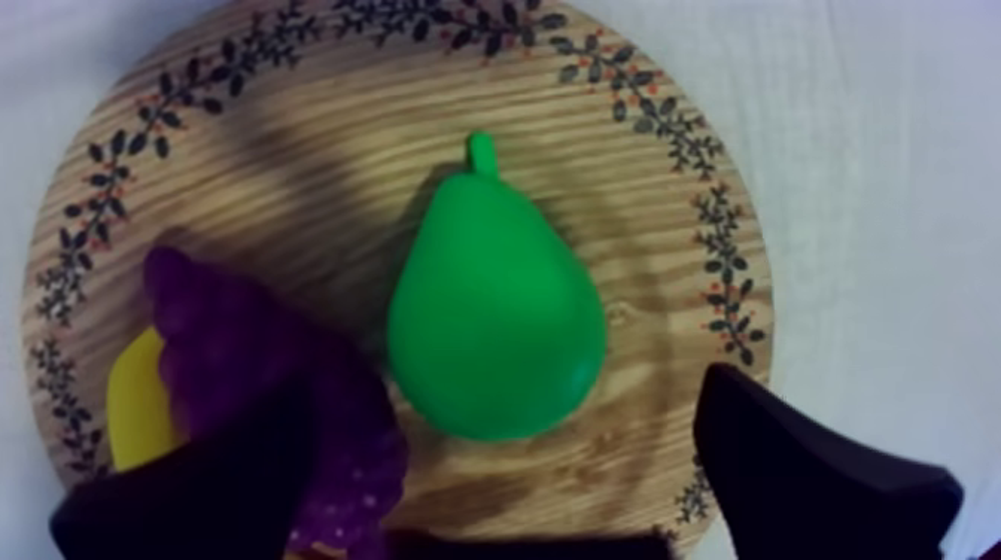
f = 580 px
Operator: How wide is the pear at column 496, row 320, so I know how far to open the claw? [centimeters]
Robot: 7cm
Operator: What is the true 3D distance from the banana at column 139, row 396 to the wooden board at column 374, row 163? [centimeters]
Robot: 12cm
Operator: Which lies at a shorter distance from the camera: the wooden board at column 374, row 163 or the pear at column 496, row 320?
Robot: the pear
